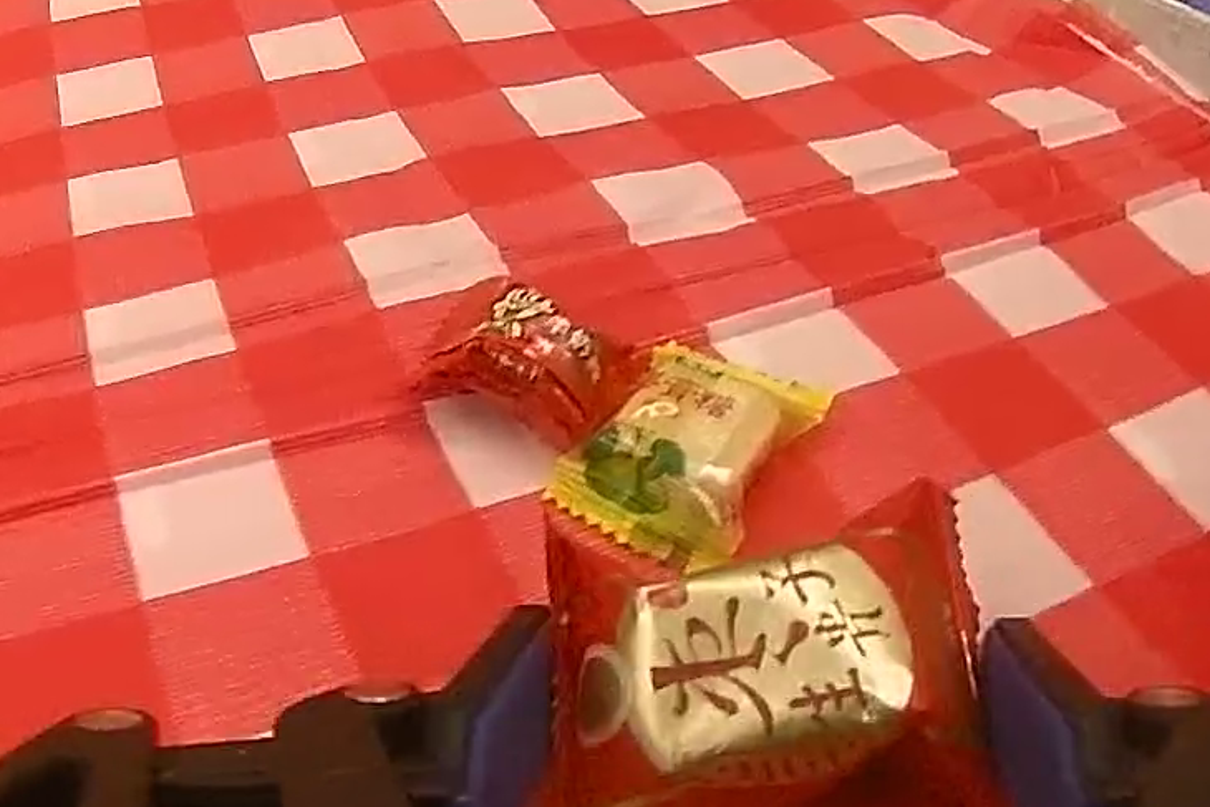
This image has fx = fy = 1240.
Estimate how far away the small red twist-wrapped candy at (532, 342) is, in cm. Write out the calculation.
Actual size: about 2.0 cm
Opposite edges: (507, 405), (550, 299)
Size in pixels = sqrt((550 - 507)^2 + (405 - 299)^2) = 114 px
Depth = focal length * actual size / size in pixels = 1240 * 2.0 / 114 = 21.8 cm
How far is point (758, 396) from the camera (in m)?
0.206
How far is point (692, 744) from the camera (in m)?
0.134
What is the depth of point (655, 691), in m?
0.137
